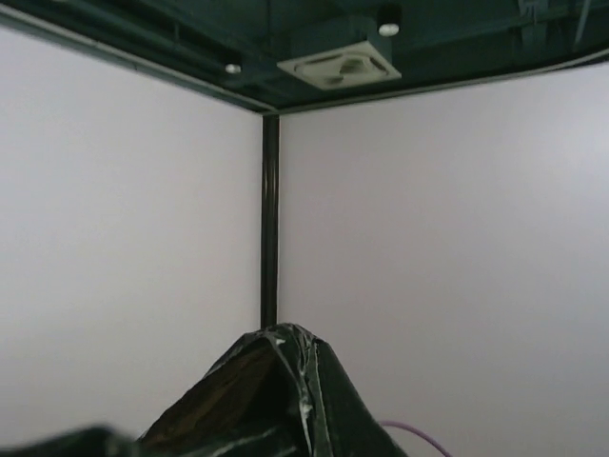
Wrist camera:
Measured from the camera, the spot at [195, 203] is 70.5 centimeters away.
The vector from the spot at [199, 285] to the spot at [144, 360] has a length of 16.3 centimeters.
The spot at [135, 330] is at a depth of 61.3 centimeters.
